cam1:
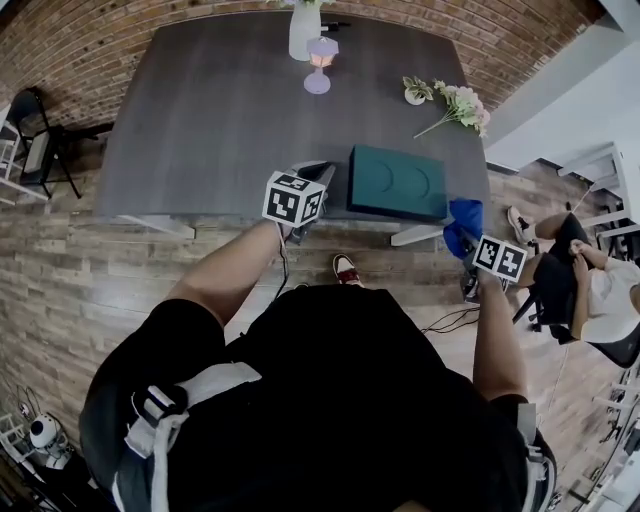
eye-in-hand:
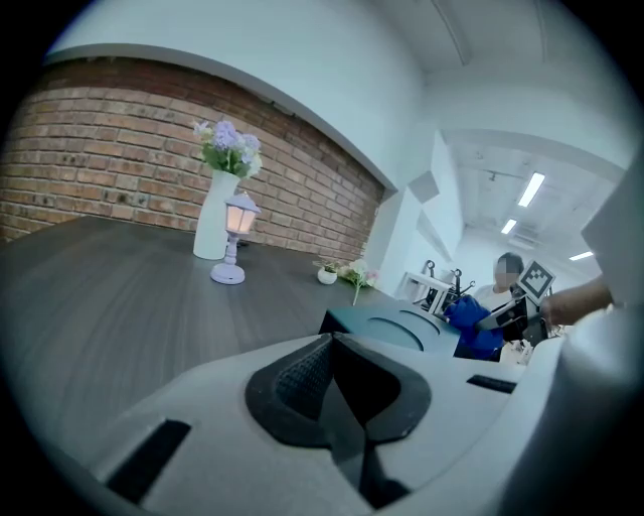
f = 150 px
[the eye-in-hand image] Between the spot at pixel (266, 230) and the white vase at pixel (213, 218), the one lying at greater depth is the spot at pixel (266, 230).
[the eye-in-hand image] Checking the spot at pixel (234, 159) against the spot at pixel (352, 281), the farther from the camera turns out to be the spot at pixel (352, 281).
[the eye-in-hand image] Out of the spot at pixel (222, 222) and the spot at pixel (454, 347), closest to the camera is the spot at pixel (454, 347).
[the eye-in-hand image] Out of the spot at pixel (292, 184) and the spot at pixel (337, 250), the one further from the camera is the spot at pixel (337, 250).
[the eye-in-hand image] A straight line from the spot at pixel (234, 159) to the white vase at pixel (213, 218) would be 159 mm long.
